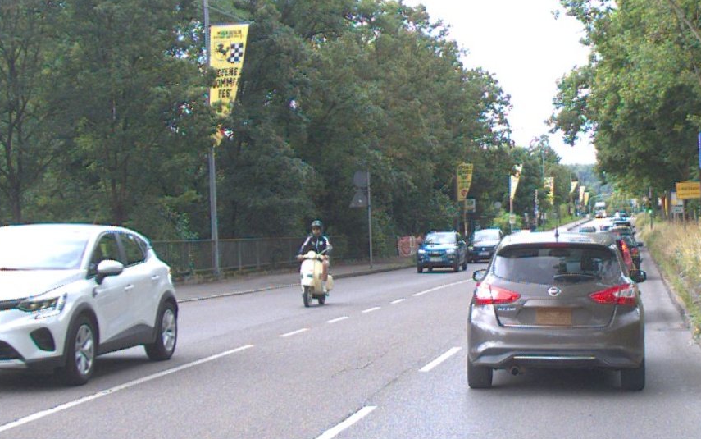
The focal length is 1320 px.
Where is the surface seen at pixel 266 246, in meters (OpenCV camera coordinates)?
(-2.94, 0.91, 46.90)

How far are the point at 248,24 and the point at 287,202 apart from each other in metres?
7.88

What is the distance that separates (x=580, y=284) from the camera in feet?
40.6

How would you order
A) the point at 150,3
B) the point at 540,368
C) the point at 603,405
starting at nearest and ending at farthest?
the point at 603,405, the point at 540,368, the point at 150,3

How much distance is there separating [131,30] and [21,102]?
360 cm

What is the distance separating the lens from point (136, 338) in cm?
1498

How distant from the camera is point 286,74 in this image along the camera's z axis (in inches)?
1887

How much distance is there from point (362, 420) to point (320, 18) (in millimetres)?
50755

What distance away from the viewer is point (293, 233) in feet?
173

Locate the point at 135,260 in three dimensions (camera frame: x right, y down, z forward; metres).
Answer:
(-2.34, 0.43, 14.85)

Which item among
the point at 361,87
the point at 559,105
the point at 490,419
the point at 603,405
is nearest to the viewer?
the point at 490,419

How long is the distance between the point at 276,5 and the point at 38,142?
23668mm

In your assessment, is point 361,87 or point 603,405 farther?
point 361,87

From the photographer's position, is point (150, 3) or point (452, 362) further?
point (150, 3)

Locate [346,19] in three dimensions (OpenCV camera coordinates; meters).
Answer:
(-0.17, -9.09, 63.59)

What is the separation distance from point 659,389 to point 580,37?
70.6 ft

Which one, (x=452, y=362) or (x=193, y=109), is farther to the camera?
(x=193, y=109)

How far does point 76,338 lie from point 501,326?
429 centimetres

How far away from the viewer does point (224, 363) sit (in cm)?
1553

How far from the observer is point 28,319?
13367 mm

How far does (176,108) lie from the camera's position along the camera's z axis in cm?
3733

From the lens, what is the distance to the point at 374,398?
12.3 meters

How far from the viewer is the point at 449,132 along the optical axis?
73.5 metres
